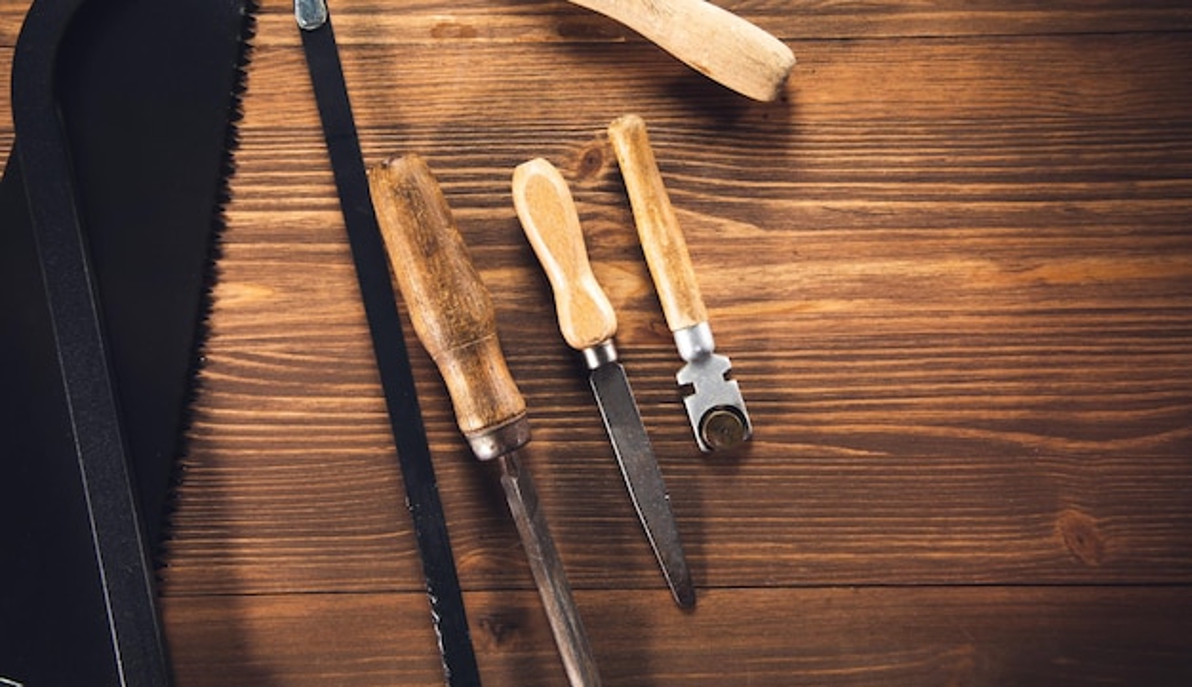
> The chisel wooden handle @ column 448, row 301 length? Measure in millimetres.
127
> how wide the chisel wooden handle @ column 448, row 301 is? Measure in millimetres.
33
